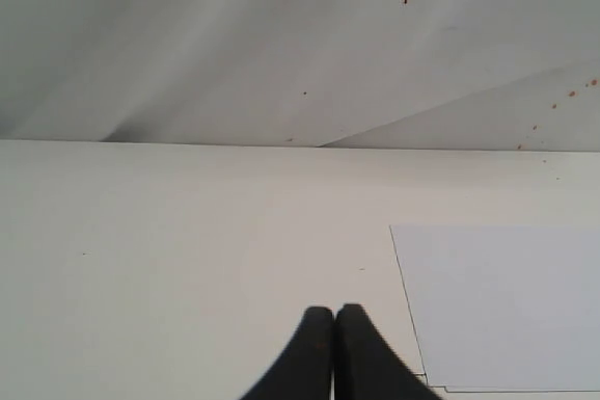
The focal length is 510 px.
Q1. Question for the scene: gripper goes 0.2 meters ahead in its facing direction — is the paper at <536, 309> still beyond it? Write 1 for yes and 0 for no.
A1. 1

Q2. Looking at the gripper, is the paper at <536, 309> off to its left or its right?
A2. right

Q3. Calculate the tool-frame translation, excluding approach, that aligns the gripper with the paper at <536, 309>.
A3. right 0.173 meters / down 0.146 meters

